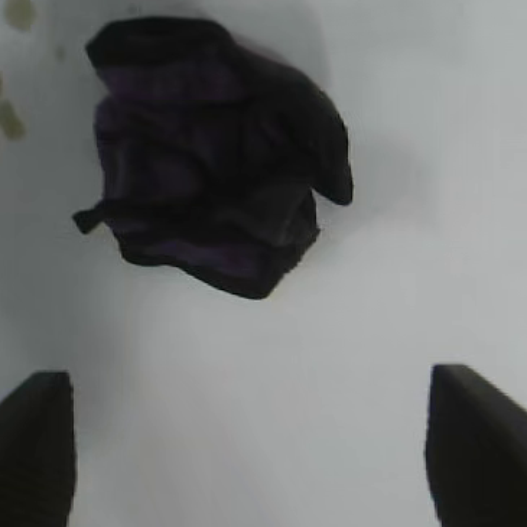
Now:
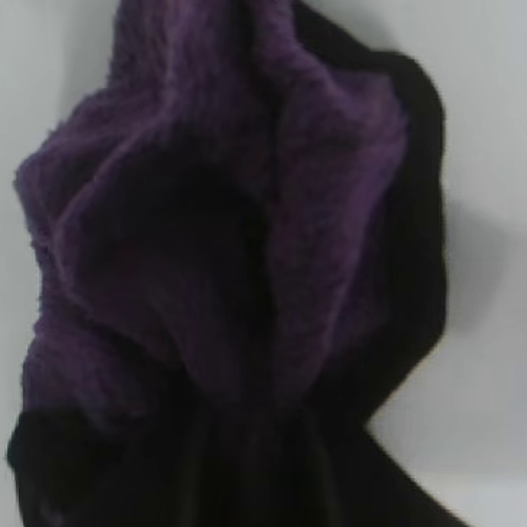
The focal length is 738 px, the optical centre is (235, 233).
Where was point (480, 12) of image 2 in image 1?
out of view
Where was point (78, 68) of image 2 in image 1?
out of view
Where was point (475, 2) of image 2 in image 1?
out of view
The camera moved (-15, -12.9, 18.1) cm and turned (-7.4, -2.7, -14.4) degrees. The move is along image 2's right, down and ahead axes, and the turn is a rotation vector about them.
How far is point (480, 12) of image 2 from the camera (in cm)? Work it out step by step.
Same point in image 1: out of view, so can't triangulate
Estimated depth ~ 11.6 cm
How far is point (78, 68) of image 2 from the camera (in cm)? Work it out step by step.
Same point in image 1: out of view, so can't triangulate
Estimated depth ~ 14.5 cm
